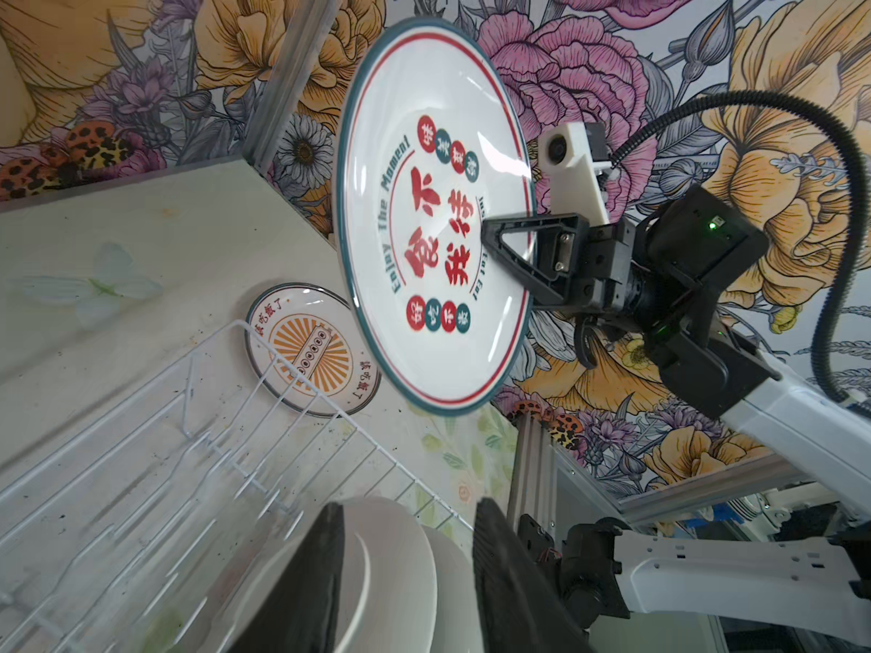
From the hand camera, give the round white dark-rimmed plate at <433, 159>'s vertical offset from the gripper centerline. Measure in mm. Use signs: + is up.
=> 67
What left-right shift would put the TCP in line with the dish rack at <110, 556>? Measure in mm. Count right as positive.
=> -236
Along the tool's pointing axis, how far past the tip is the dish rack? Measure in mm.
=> 121
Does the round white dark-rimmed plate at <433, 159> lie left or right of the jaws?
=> right
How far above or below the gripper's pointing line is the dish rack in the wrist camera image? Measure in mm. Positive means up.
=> -204
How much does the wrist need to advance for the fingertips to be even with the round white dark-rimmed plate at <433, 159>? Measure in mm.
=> 164
